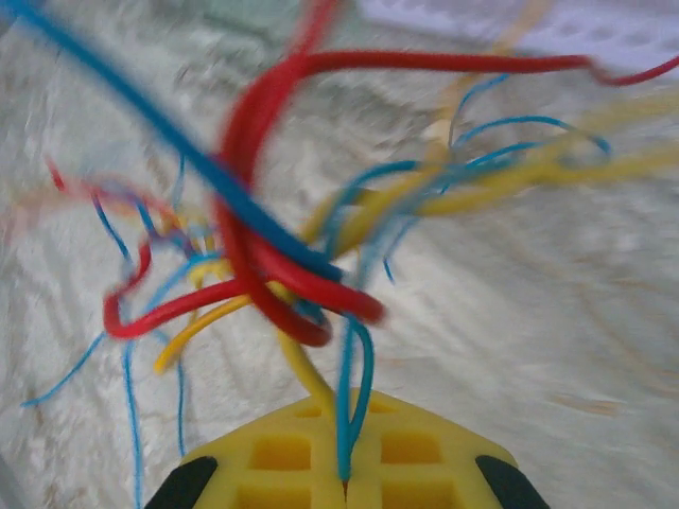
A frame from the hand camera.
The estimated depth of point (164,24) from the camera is 36.1 cm.
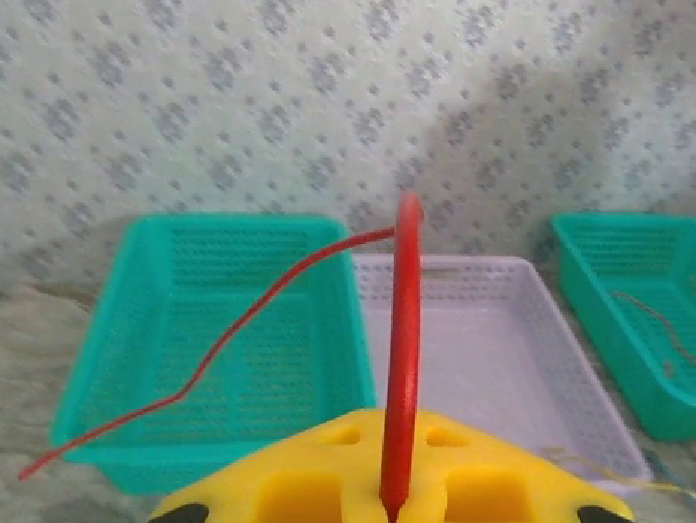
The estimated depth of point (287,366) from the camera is 68.7 cm.
